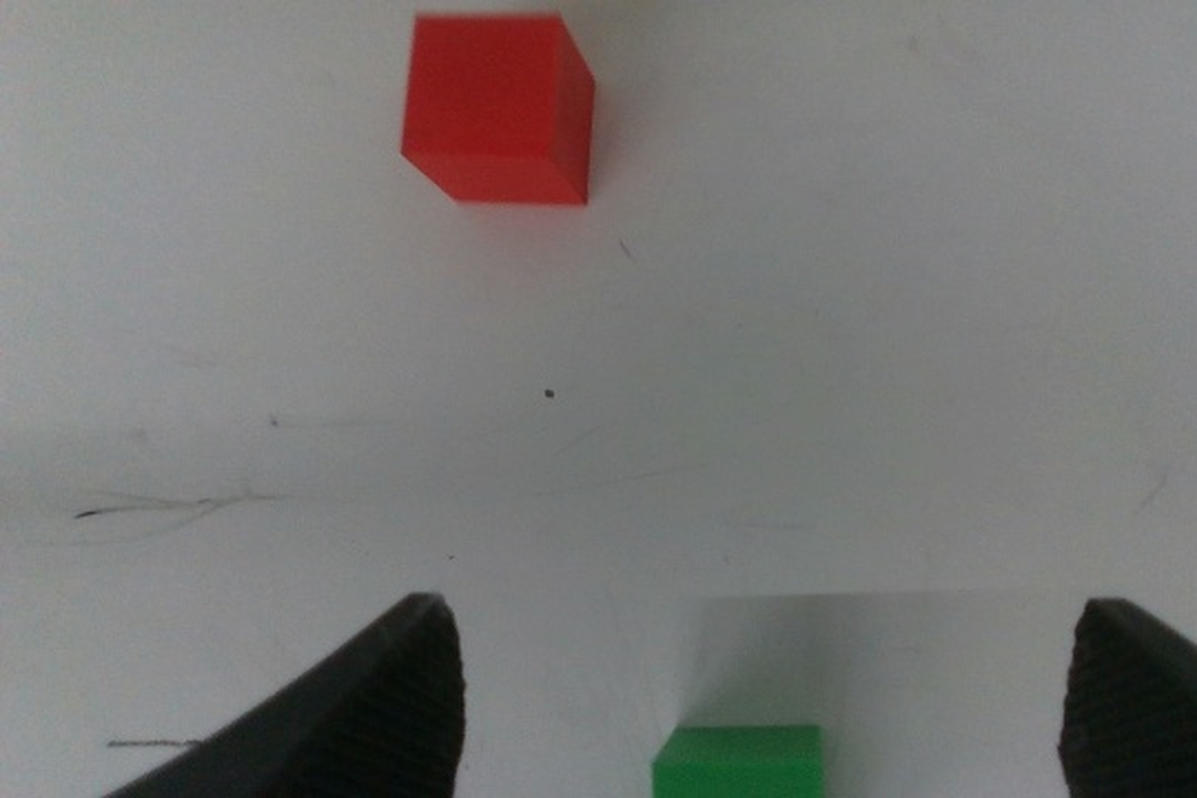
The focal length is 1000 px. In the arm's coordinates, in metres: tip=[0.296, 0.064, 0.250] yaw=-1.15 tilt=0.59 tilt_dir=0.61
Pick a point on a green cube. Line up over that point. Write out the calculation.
Green cube: pixel (732, 761)
Where the gripper would land: (809, 652)
Gap right in the image ≈ -0.023 m
Gap up in the image ≈ -0.031 m
Image right, in the arm's axes = (cos(yaw), sin(yaw)) = (cos(-1.15), sin(-1.15)) = (0.408, -0.913)
Image up, in the arm's axes = (-sin(yaw), cos(yaw)) = (0.913, 0.408)
Move = gap right · image right + gap up · image up = -0.023 · (0.408, -0.913) + (-0.031) · (0.913, 0.408) = (-0.038, 0.008) m
Goal = tip + move = (0.296, 0.064) + (-0.038, 0.008) = (0.258, 0.072) m
Length of the move = √((-0.038)² + 0.008²) = 0.039 m
Lined up already (within 0.02 m)? 0.039 ≥ 0.02, so no
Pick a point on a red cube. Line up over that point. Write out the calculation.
Red cube: pixel (499, 76)
Where the gripper would land: (809, 652)
Gap right in the image ≈ -0.096 m
Gap up in the image ≈ 0.183 m
Image right, in the arm's axes = (cos(yaw), sin(yaw)) = (cos(-1.15), sin(-1.15)) = (0.408, -0.913)
Image up, in the arm's axes = (-sin(yaw), cos(yaw)) = (0.913, 0.408)
Move = gap right · image right + gap up · image up = -0.096 · (0.408, -0.913) + 0.183 · (0.913, 0.408) = (0.128, 0.162) m
Goal = tip + move = (0.296, 0.064) + (0.128, 0.162) = (0.424, 0.226) m
Length of the move = √(0.128² + 0.162²) = 0.206 m
Lined up already (within 0.02 m)? 0.206 ≥ 0.02, so no
